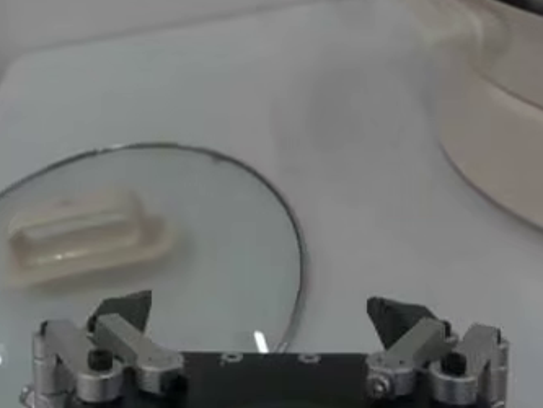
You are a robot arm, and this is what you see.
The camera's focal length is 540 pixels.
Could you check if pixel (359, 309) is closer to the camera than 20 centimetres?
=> nope
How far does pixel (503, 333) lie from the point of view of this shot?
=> around 31.8 centimetres
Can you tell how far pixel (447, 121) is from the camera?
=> around 40.2 centimetres
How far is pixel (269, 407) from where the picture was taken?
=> around 14.4 centimetres
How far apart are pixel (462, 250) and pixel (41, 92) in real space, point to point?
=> around 45.8 centimetres
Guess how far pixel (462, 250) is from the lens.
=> around 36.2 centimetres
